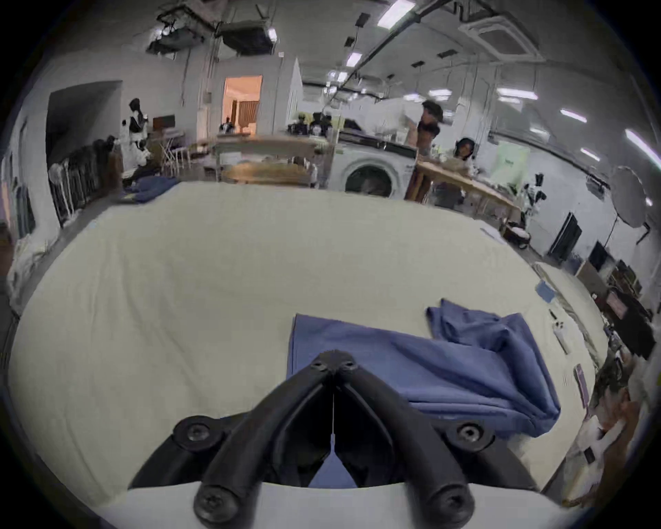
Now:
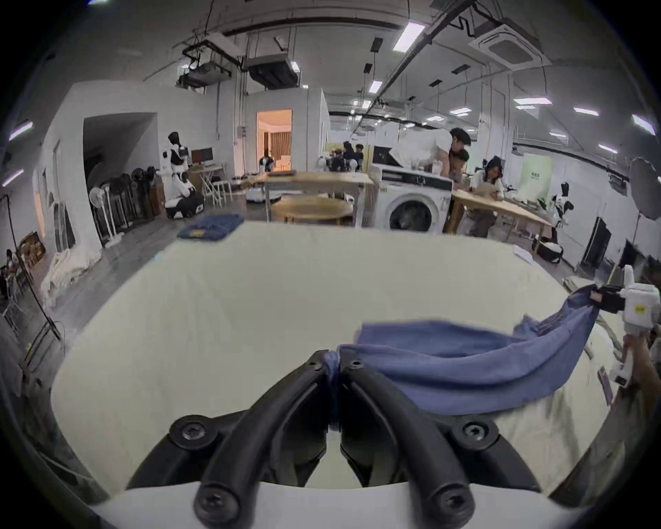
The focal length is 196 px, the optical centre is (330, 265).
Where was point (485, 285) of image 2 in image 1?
[444, 255]
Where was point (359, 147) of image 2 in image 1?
[328, 117]
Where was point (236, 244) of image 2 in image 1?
[162, 205]
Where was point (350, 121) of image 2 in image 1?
[324, 94]
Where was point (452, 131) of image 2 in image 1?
[424, 103]
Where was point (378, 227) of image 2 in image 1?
[332, 189]
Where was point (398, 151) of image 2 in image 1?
[363, 116]
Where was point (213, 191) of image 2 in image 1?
[172, 159]
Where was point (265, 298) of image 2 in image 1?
[166, 259]
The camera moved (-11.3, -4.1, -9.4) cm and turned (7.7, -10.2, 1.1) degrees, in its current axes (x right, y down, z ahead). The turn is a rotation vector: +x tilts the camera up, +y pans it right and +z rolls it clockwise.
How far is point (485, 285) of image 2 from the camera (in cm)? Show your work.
Match in image 1: (444, 255)
Lens distortion: too large to triangulate
Depth ≈ 53.9 cm
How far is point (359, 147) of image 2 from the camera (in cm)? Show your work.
Match in image 1: (328, 117)
Lens distortion: too large to triangulate
Depth ≈ 482.7 cm
